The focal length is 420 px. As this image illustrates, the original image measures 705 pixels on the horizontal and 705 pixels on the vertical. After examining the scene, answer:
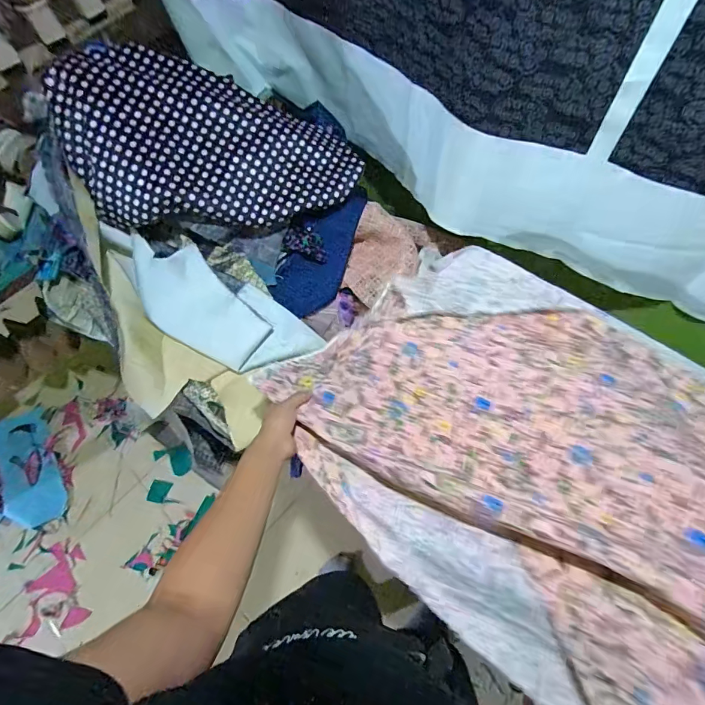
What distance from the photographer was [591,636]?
1.401ft

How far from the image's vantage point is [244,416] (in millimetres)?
810

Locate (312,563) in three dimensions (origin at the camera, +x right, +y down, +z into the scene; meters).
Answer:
(-0.125, 0.651, 1.282)

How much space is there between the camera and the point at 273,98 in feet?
3.61

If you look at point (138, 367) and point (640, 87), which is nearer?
point (640, 87)

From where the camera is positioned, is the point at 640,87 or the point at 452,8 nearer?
the point at 640,87

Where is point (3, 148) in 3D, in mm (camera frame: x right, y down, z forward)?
(-763, -447, 911)

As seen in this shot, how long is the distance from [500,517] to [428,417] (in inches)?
6.24

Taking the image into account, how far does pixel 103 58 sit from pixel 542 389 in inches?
35.18

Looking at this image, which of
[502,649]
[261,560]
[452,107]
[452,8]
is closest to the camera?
[502,649]

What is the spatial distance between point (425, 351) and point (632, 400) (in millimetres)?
282

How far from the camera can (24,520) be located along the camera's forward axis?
1.32m

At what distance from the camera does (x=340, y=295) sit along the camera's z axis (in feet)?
2.90

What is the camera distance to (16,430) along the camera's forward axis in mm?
1438

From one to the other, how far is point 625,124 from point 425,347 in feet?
1.32

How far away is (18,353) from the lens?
1.33 m

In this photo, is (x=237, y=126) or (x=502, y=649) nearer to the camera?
(x=502, y=649)

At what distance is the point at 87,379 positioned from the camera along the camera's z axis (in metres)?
1.47

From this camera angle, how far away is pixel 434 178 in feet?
2.70

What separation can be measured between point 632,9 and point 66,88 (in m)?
0.81

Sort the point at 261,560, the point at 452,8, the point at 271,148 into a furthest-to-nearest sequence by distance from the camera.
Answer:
the point at 261,560 > the point at 271,148 > the point at 452,8

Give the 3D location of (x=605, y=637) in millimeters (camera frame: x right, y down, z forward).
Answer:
(255, 288, 420)

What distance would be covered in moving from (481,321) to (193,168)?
551mm
